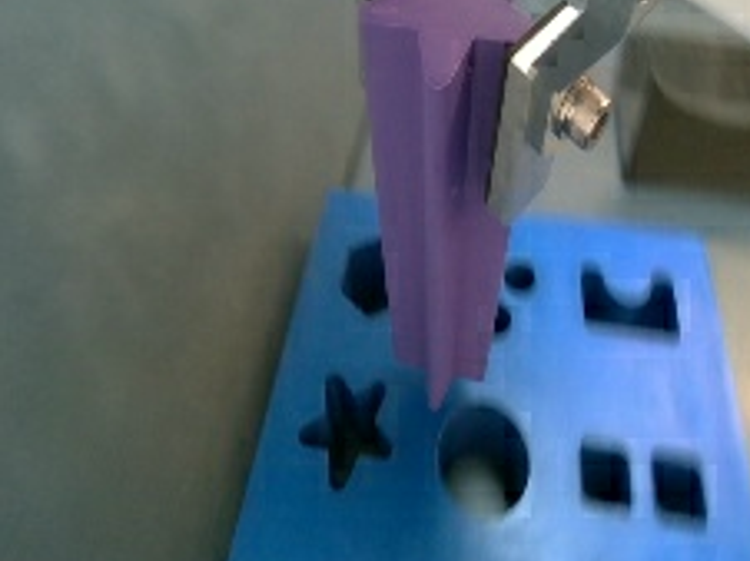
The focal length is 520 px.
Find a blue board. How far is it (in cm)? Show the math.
Pixel: (605, 423)
Endpoints: (267, 421), (738, 421)
Apparent size = 738 - 267 = 471 px
Real size ≈ 22.9 cm
Distance = focal length × real size / apparent size = 520 × 22.9 / 471 = 25.3 cm
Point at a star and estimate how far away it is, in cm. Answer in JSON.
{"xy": [350, 429], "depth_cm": 27.2}
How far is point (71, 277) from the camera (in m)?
0.240
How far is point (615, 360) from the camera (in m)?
0.267
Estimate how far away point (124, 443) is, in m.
0.239
